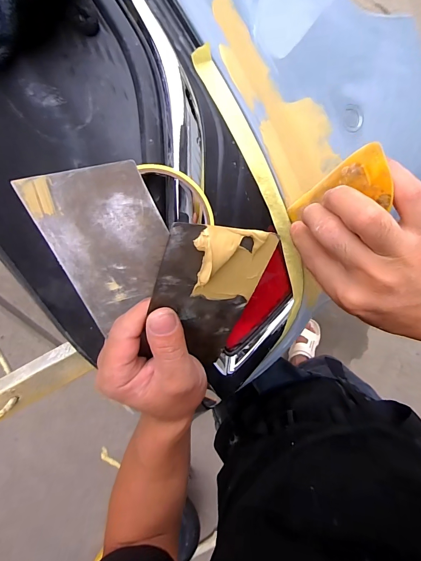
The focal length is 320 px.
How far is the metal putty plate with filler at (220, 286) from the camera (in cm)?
20.9
